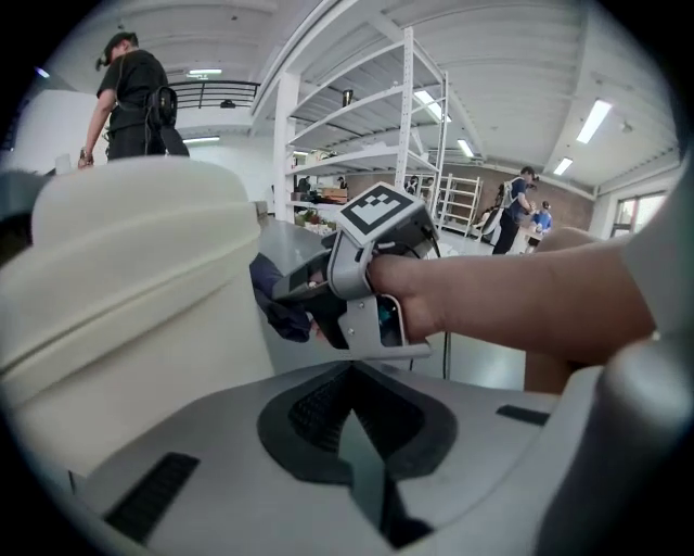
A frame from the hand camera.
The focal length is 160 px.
<question>I want to know how far the cloth near x=277, y=311 is from the camera. (Unit: millimetres)</question>
<answer>174mm, roughly.</answer>
<question>Roughly how much farther back than point x=435, y=242 is point x=402, y=159 in millimetres?</question>
<answer>That's about 656mm.</answer>
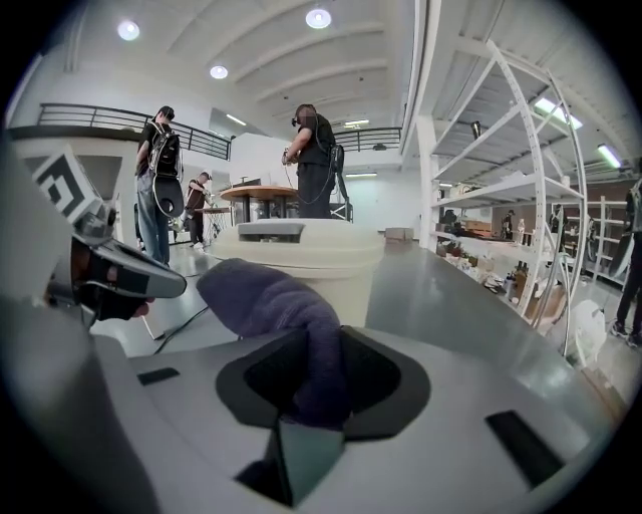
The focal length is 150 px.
<question>I want to know how far point x=390, y=123 is from the camera. (Unit: millimetres)</question>
<answer>5498mm, roughly.</answer>
<question>Roughly how much farther back than point x=259, y=145 is point x=269, y=123 in millimetres?</question>
<answer>That's about 1694mm.</answer>
